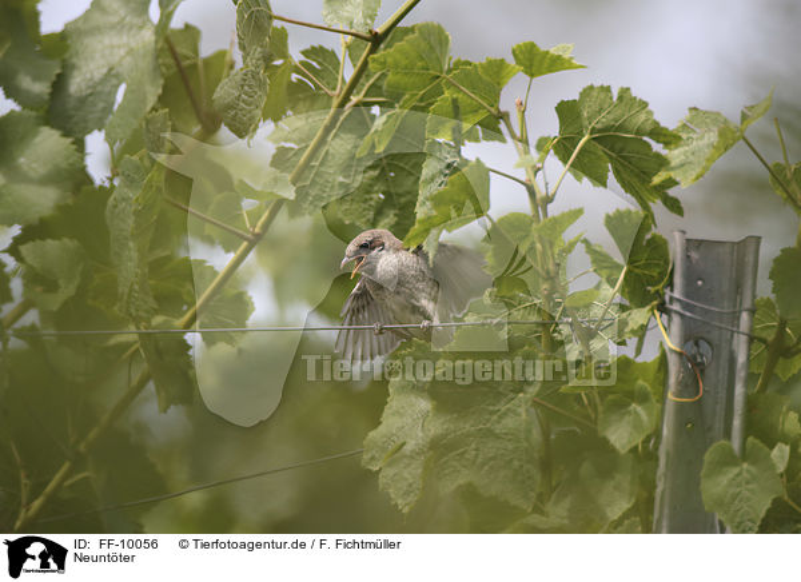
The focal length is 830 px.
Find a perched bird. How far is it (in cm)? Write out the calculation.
Position in the image: (403, 291)
Opposite edges: (343, 319), (479, 255)
Span in pixels = sqrt((479 - 343)^2 + (319 - 255)^2) = 150 px
True span: about 9.7 cm
Depth = focal length * true span / span in pixels = 830 * 9.7 / 150 = 53.7 cm
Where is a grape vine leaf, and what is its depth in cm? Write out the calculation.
Position in the image: (134, 234)
Opposite edges: (132, 319), (136, 159)
Span in pixels = sqrt((136 - 132)^2 + (319 - 159)^2) = 160 px
True span: about 10.8 cm
Depth = focal length * true span / span in pixels = 830 * 10.8 / 160 = 56.0 cm
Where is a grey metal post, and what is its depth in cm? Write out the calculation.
Position in the image: (718, 365)
Opposite edges: (681, 530), (721, 242)
Span in pixels = sqrt((721 - 681)^2 + (530 - 242)^2) = 291 px
True span: about 17.9 cm
Depth = focal length * true span / span in pixels = 830 * 17.9 / 291 = 51.1 cm
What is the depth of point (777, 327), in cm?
53.1
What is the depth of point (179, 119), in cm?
56.8
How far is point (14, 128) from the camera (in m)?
0.571
